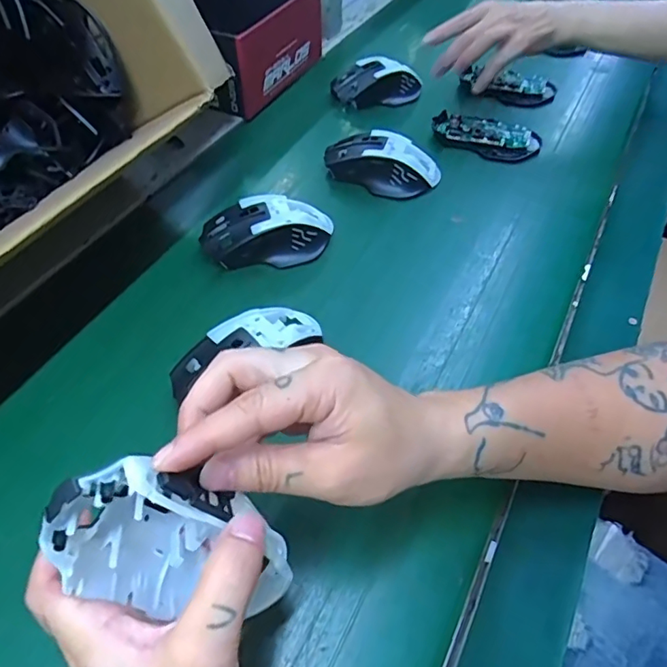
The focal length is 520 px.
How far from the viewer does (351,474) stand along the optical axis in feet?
0.765

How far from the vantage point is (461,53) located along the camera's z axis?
0.552 metres

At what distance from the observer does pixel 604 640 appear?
391 mm

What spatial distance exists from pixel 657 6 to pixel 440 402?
0.535 meters

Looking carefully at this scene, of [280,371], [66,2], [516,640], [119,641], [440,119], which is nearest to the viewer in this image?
[119,641]

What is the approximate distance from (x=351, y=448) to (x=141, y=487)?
0.291 feet

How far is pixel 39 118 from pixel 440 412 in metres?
0.401

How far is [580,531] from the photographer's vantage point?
31.3 centimetres

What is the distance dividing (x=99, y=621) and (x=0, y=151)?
1.179ft

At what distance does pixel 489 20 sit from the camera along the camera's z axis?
530 mm

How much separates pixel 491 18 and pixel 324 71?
0.219 m

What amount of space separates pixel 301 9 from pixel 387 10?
0.217 meters

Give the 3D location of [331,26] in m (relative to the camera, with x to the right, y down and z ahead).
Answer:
(-0.003, -0.417, 0.713)

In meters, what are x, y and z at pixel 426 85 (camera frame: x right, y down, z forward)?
(0.115, -0.306, 0.646)

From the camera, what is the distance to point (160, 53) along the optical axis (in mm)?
412

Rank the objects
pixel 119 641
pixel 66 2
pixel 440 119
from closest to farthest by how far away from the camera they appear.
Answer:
pixel 119 641, pixel 66 2, pixel 440 119

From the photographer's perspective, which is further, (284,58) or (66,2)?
(284,58)

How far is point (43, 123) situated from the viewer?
0.432 m

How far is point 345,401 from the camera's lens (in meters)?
0.234

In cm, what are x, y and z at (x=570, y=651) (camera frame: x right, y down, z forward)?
(17.7, 23.7, 39.0)

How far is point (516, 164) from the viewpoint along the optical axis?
555 mm

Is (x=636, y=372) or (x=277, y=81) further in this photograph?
(x=277, y=81)

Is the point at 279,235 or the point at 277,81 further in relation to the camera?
the point at 277,81
